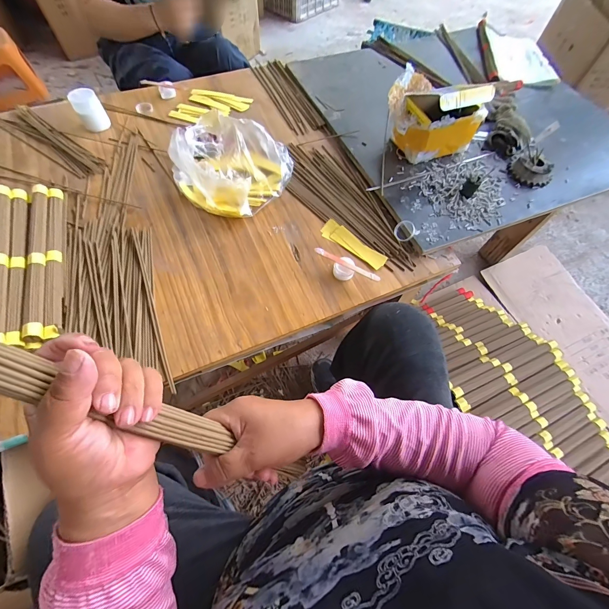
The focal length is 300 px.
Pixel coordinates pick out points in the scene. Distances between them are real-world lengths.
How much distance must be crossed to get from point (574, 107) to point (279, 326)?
38.56 inches

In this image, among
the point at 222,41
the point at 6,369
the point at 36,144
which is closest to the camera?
the point at 6,369

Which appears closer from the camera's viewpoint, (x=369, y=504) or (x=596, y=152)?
(x=369, y=504)

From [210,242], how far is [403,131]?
45.5 cm

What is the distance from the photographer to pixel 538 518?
0.207 meters

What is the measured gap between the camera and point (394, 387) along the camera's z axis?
44.4cm

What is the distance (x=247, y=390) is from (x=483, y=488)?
671 millimetres

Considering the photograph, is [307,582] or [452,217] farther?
[452,217]

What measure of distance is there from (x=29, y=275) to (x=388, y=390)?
583 millimetres

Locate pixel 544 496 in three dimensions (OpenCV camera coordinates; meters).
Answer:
(0.176, 0.141, 0.220)

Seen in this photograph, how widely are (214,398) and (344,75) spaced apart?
0.940 meters

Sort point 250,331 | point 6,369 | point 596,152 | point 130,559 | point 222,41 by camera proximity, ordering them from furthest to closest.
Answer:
point 222,41 > point 596,152 > point 250,331 > point 130,559 > point 6,369

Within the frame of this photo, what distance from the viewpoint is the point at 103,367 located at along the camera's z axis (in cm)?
19.7

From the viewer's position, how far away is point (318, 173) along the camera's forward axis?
2.123ft

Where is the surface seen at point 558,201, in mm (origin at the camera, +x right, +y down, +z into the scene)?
(519, -210, 612)

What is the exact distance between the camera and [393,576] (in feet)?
0.624

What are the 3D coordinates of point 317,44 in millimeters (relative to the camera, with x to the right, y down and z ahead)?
(78, -1533, 1765)

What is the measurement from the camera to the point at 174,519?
1.276 ft

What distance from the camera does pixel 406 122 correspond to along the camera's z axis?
2.002 feet

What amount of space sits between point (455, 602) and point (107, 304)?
0.532 m

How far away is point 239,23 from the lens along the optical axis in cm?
149.4

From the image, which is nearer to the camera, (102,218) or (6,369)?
(6,369)

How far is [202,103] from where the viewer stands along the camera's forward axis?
752 mm
